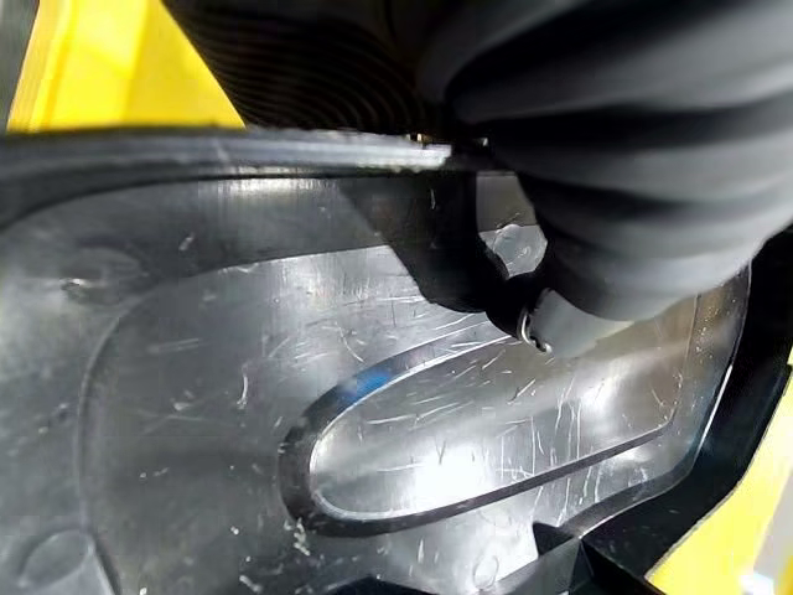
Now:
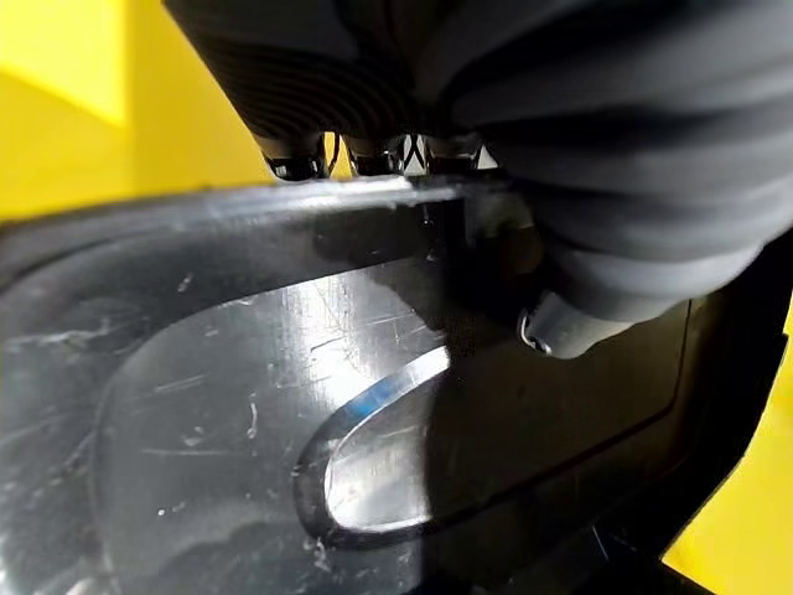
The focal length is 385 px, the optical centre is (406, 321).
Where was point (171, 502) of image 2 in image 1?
[155, 466]
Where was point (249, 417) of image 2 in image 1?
[240, 387]
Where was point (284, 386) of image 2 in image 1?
[277, 359]
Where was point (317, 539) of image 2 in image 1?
[298, 521]
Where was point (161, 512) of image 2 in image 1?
[143, 475]
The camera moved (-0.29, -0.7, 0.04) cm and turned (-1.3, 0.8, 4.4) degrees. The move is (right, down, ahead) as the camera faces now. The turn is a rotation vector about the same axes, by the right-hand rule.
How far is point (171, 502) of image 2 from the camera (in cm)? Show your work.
Same point in image 1: (155, 466)
Lens distortion: small
Without the rotation = (155, 466) rotated by (1.3, -0.8, -4.4) degrees = (161, 476)
Parallax in y = 476 − 502 = -26 px
Pixels from centre = 476 − 321 = 155 px
Depth = (focal length × move down − pixels from centre × move ahead) / parallax = (385 × (-0.7) − 155 × 0.04) / (-26) = (-269.5 − 6.2) / (-26) = -275.7 / (-26) = 10.6 cm
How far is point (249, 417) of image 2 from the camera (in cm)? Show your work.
Same point in image 1: (240, 387)
Lens distortion: small
Without the rotation = (240, 387) rotated by (1.3, -0.8, -4.4) degrees = (240, 391)
Parallax in y = 391 − 417 = -26 px
Pixels from centre = 391 − 321 = 70 px
Depth = (focal length × move down − pixels from centre × move ahead) / parallax = (385 × (-0.7) − 70 × 0.04) / (-26) = (-269.5 − 2.8) / (-26) = -272.3 / (-26) = 10.5 cm
